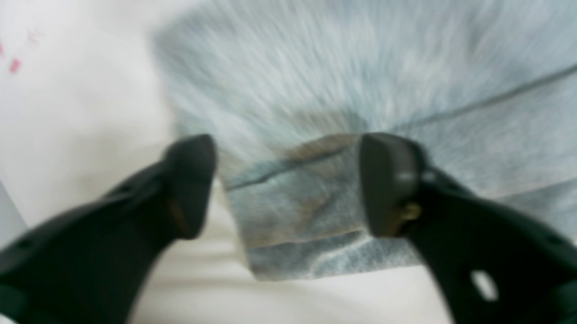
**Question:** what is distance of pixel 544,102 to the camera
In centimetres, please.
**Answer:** 9.5 cm

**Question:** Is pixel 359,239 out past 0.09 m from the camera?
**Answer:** yes

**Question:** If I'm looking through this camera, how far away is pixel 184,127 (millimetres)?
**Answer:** 170 mm

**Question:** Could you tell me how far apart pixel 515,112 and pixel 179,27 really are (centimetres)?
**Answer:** 17.3 cm

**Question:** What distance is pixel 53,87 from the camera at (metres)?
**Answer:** 0.208 m

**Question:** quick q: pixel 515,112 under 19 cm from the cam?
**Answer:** yes

